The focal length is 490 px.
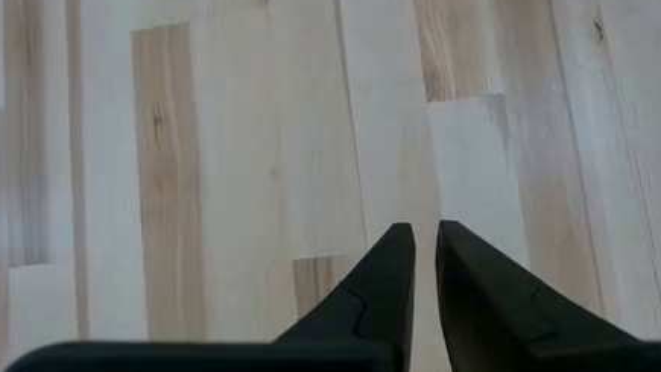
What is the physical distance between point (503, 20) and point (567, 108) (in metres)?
0.062

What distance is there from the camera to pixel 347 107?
0.927 feet

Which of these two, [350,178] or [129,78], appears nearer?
[350,178]

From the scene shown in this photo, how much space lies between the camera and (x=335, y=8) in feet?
0.944

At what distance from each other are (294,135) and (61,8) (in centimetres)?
17.6

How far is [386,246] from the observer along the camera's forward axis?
9.0cm

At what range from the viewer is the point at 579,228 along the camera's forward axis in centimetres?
25.3

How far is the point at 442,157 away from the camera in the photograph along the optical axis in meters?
0.270

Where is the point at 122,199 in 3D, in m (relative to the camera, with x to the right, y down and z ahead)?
(-0.123, 0.008, 0.305)

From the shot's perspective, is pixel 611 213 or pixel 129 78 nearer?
pixel 611 213

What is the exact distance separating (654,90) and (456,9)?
0.118 meters

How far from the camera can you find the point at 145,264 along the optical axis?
0.299 metres

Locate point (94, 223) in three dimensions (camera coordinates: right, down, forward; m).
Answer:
(-0.139, 0.022, 0.307)

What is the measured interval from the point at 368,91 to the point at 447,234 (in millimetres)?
194

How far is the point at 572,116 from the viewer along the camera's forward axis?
0.258 meters

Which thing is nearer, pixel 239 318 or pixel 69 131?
pixel 239 318

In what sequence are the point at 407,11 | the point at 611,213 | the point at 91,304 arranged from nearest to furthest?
the point at 611,213 < the point at 407,11 < the point at 91,304

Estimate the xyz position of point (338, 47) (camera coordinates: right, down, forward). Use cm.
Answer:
(0.5, -8.1, 28.6)

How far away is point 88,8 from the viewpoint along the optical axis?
12.54 inches

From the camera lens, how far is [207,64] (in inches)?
11.84

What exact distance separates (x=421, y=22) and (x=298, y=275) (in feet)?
0.528

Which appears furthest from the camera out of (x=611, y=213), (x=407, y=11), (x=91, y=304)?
(x=91, y=304)

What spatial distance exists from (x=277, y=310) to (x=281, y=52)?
0.149 metres
